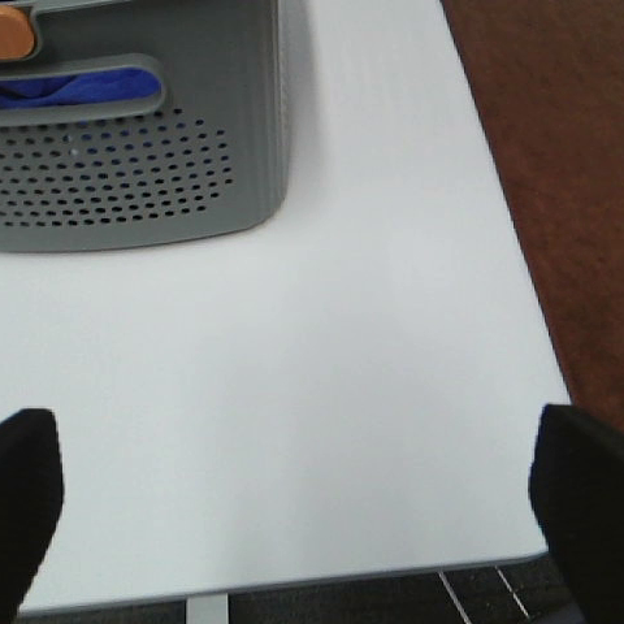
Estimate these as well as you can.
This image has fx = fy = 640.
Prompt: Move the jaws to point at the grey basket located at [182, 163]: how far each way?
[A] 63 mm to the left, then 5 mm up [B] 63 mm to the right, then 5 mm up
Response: [A] 63 mm to the left, then 5 mm up

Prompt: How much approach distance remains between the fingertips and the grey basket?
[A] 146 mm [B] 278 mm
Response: [B] 278 mm

